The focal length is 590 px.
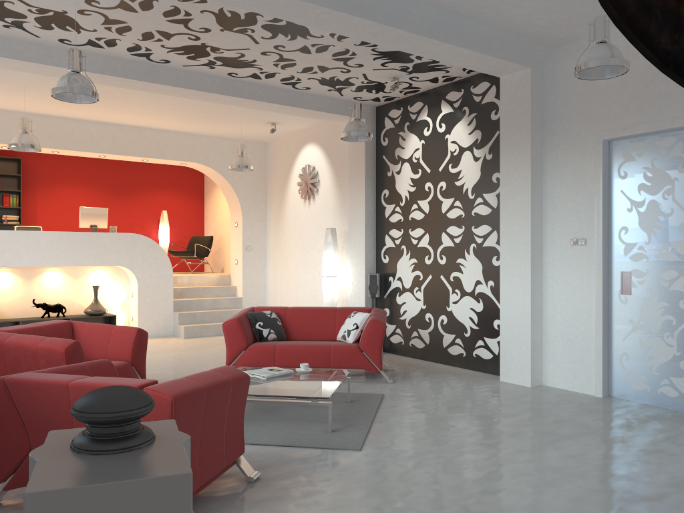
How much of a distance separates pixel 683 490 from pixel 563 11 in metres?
3.92

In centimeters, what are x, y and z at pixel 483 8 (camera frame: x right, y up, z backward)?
(123, 215, -513)

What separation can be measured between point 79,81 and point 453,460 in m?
4.19

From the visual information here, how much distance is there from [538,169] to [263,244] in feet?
20.1

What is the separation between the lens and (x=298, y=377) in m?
5.21

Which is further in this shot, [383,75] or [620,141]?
[383,75]

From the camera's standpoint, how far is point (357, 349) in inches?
249

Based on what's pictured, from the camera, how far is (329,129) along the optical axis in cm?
948

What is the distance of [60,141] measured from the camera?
9125 mm

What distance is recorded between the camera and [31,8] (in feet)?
16.8

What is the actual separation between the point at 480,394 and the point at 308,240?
4871mm

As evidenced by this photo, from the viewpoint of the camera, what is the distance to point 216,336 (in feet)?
32.7

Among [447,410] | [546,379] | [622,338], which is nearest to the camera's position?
[447,410]

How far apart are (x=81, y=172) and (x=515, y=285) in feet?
31.0

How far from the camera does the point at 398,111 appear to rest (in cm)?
812

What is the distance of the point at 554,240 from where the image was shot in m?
6.13

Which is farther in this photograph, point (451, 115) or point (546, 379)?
point (451, 115)

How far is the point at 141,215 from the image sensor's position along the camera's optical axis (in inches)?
504

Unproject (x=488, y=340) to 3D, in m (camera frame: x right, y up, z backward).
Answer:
(1.69, -0.97, -6.83)

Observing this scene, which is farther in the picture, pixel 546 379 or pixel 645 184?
pixel 546 379

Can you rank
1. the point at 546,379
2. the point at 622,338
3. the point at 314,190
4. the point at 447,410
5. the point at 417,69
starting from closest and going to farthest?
the point at 447,410 → the point at 622,338 → the point at 546,379 → the point at 417,69 → the point at 314,190

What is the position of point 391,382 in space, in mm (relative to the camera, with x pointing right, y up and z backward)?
(523, -1341, -6311)

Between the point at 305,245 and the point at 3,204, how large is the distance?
5.99 meters
